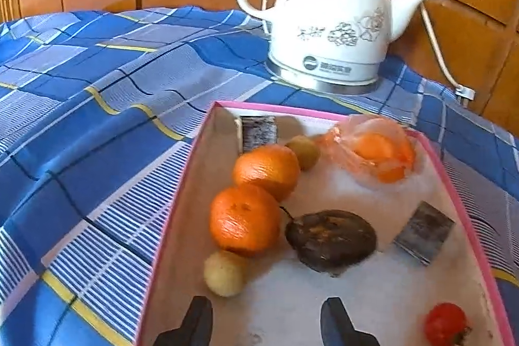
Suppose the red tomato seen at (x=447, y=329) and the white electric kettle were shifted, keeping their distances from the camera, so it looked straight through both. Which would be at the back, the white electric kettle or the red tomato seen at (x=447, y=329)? the white electric kettle
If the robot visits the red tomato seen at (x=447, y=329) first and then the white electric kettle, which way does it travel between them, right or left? left
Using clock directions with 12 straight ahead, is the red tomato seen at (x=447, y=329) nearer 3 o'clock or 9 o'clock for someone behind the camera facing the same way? 3 o'clock
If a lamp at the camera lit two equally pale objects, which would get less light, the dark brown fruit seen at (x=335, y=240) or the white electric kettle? the white electric kettle
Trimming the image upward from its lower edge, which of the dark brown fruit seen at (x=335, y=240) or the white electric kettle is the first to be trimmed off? the dark brown fruit
